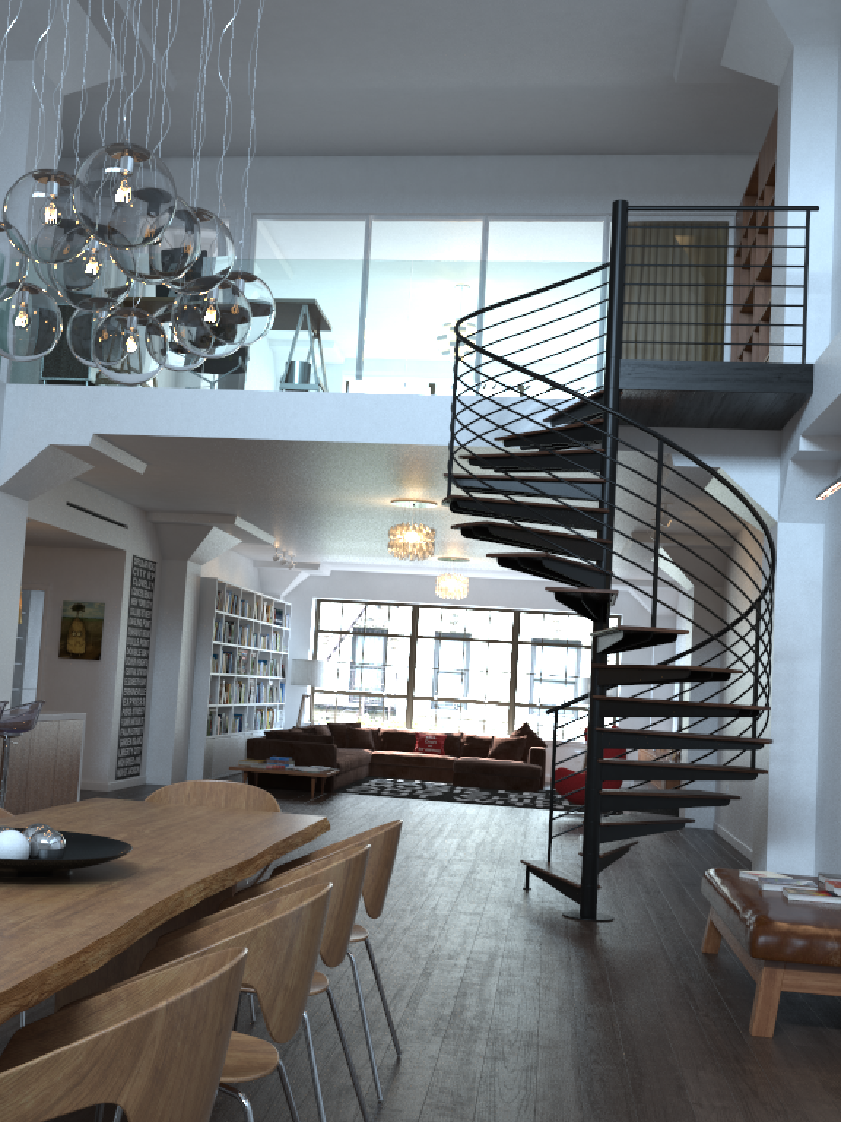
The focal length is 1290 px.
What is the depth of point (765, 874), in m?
6.378
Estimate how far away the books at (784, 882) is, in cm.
607.2
